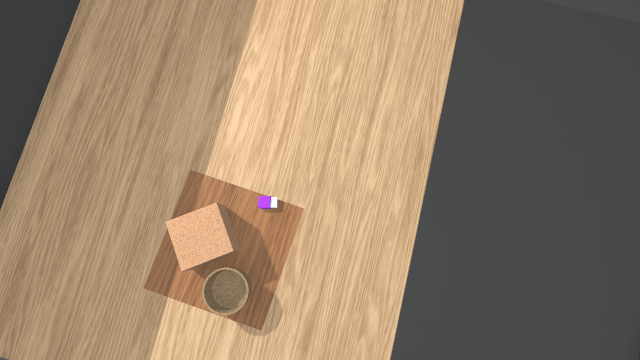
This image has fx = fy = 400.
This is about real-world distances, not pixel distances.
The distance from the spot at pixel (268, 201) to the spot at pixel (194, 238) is 17.2 cm.
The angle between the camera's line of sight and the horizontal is 80°.
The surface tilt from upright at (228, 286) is 90°.
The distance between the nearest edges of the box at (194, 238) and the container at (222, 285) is 2.1 cm.
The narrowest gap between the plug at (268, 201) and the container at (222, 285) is 13.6 cm.
